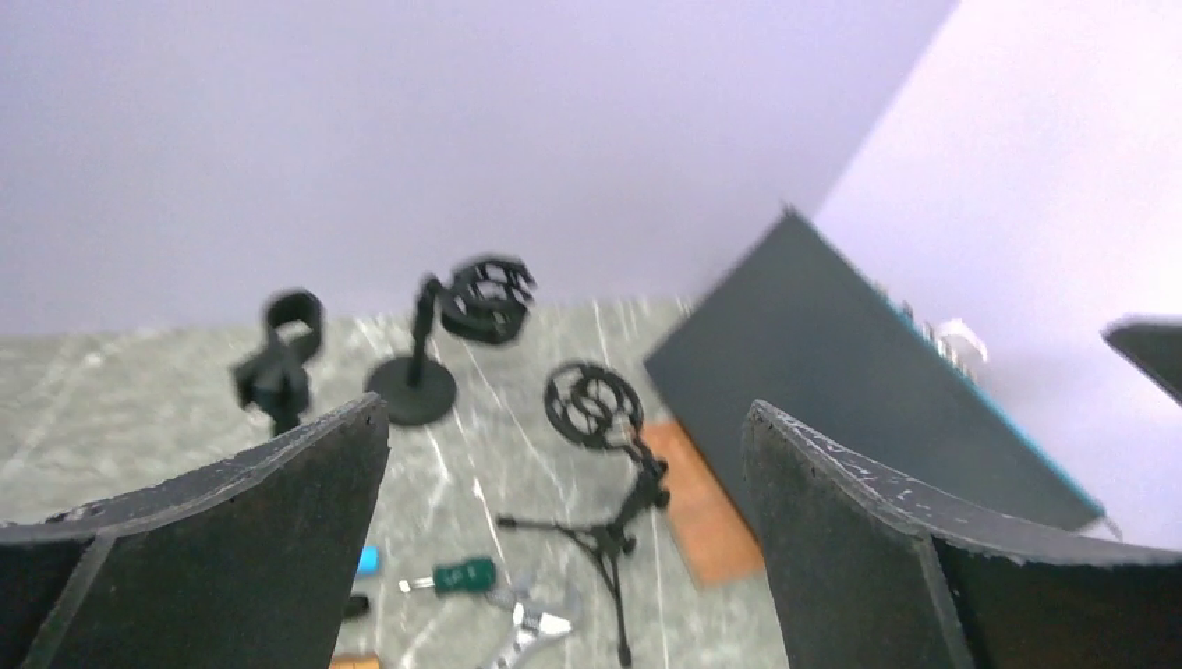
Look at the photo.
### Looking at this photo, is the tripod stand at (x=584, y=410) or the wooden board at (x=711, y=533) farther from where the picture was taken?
wooden board

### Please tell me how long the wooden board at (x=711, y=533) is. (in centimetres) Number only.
21.4

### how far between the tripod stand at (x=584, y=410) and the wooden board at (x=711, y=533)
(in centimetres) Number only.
26.8

